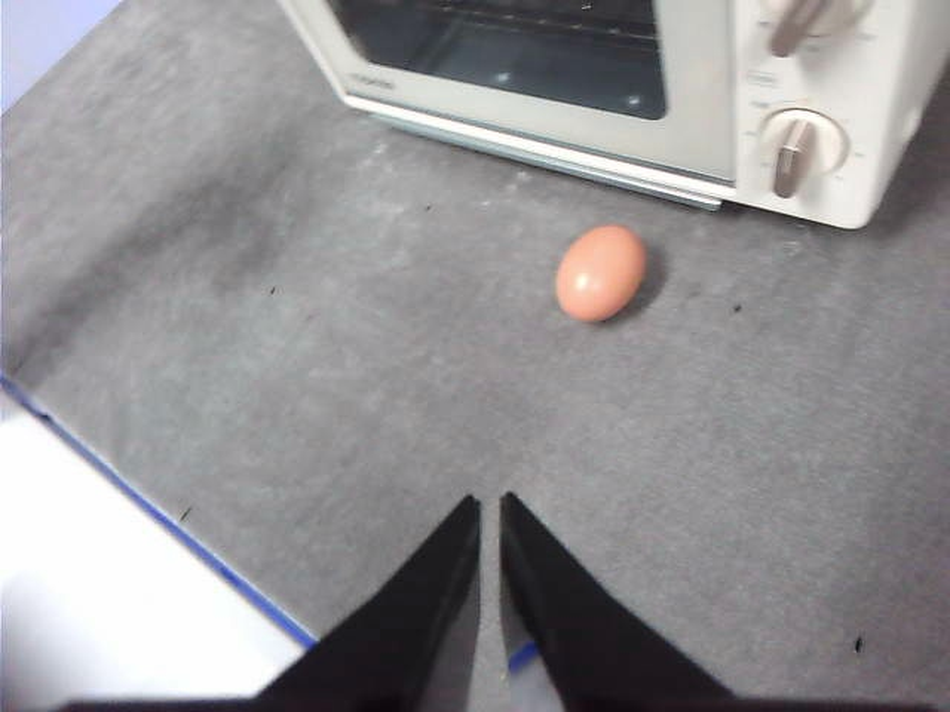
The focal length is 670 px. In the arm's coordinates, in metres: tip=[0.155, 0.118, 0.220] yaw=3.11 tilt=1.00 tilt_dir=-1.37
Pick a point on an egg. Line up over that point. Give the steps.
Egg: at (601, 267)
Where the gripper would land: (644, 678)
Offset right in the picture ≈ 0.008 m (measured in the arm's xy plane; from this camera angle, the point appears left of the landing spot)
Offset up in the picture ≈ 0.188 m
Picture right, in the arm's axes = (cos(yaw), sin(yaw)) = (cos(3.11), sin(3.11)) = (-1.000, 0.032)
Picture up, in the arm's axes = (-sin(yaw), cos(yaw)) = (-0.032, -1.000)
Move = offset right × picture right + offset up × picture up = 0.008 × (-1.000, 0.032) + 0.188 × (-0.032, -1.000) = (-0.014, -0.188) m
New position = tip + move = (0.155, 0.118) + (-0.014, -0.188) = (0.141, -0.070) m
Distance to move = √((-0.014)² + (-0.188)²) = 0.189 m
Already lined up (within 0.02 m)? 0.189 ≥ 0.02, so no
